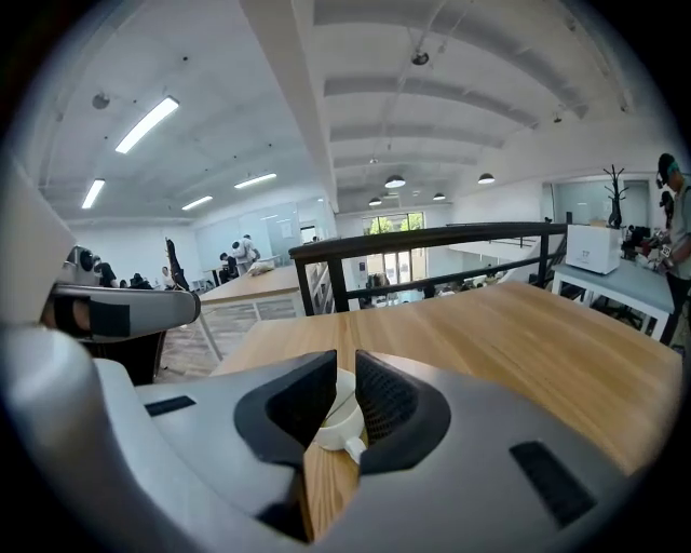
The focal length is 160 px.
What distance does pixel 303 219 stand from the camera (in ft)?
15.796

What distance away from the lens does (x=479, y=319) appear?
0.390 meters

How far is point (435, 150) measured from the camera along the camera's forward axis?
12.128ft

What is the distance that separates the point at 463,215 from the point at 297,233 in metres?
5.831

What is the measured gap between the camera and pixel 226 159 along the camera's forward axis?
302.6cm

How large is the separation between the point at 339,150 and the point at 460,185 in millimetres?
4433

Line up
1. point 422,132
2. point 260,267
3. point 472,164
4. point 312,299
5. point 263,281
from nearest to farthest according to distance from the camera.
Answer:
1. point 312,299
2. point 263,281
3. point 260,267
4. point 422,132
5. point 472,164

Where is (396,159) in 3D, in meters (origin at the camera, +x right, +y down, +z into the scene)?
(1.501, -3.390, 4.134)

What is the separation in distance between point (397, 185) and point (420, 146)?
1572 millimetres

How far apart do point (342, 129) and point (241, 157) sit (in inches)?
101.64

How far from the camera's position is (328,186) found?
3257mm

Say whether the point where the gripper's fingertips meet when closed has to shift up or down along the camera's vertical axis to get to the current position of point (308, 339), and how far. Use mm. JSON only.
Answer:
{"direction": "down", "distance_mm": 139}

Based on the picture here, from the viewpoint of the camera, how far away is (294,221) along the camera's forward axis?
4.651m

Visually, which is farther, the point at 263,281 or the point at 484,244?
the point at 484,244

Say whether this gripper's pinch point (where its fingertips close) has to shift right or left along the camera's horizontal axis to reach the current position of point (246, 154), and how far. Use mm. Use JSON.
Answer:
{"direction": "left", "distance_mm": 2458}

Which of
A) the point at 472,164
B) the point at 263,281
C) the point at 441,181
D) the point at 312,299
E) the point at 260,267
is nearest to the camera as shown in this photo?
the point at 312,299

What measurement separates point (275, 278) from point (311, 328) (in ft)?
3.207

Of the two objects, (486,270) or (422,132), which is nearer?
(486,270)

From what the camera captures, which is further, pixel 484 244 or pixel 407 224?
pixel 407 224

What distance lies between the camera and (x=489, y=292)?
52.8 centimetres

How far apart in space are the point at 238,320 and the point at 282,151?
13.229ft

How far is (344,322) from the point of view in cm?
52.3

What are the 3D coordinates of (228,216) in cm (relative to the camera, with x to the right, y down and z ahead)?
(-379.0, -184.9, 443.8)

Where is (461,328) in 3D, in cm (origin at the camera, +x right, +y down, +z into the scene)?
(31.0, 14.8, 37.3)

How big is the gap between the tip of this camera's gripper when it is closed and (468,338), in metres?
0.395

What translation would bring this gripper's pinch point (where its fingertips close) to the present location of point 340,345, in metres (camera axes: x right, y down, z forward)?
(-0.007, 0.135, 0.304)

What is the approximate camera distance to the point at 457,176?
15.768ft
